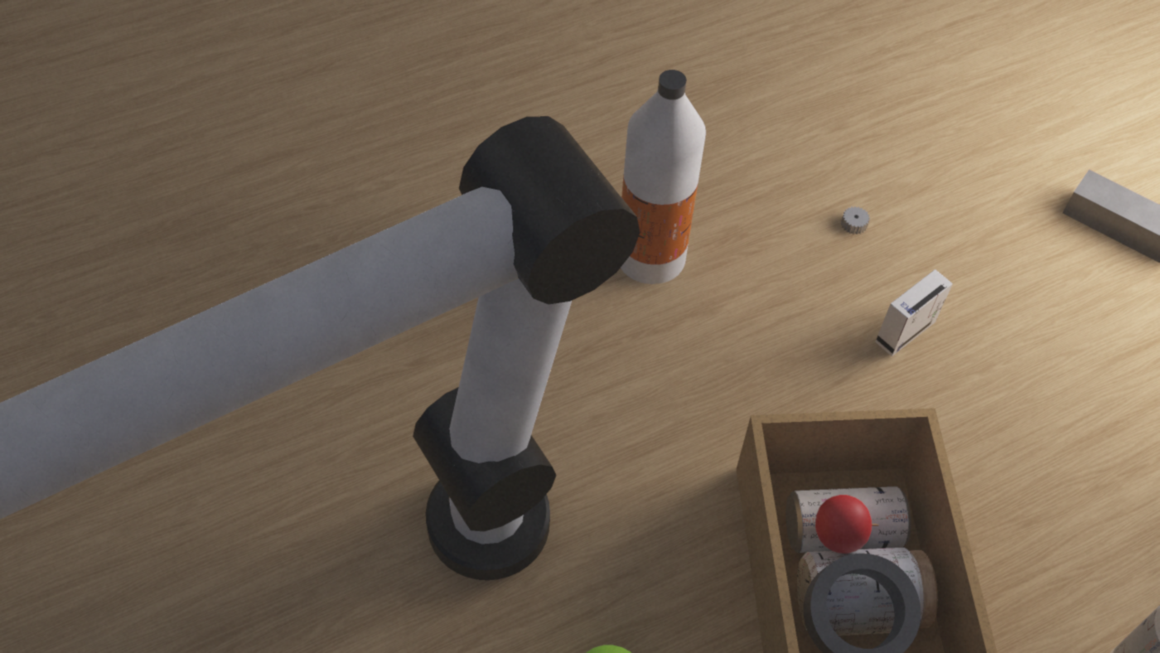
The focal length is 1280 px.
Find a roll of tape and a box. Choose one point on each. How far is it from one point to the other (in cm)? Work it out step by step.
Roll of tape: pixel (891, 583), depth ~ 124.9 cm
Box: pixel (913, 312), depth ~ 148.8 cm
Gap in the image plane ~ 28.1 cm
Depth gap = 148.8 - 124.9 = 23.9 cm
Straight-line distance = sqrt(gap in the image plane**2 + depth gap**2) = sqrt(28.1**2 + 23.9**2) = 36.9 cm
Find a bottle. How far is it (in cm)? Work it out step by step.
Position in the image: (662, 179)
Edge pixels: (624, 172), (697, 181)
Apparent size = sqrt((697 - 624)**2 + (181 - 172)**2) = 74 px
Physical size ~ 8.4 cm
Depth = focal length * physical size / apparent size = 1280 * 8.4 / 74 = 145.3 cm
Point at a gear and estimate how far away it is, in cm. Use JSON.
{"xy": [855, 220], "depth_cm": 164.9}
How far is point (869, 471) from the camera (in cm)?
145.6
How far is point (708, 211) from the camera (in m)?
1.671
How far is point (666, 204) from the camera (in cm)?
147.4
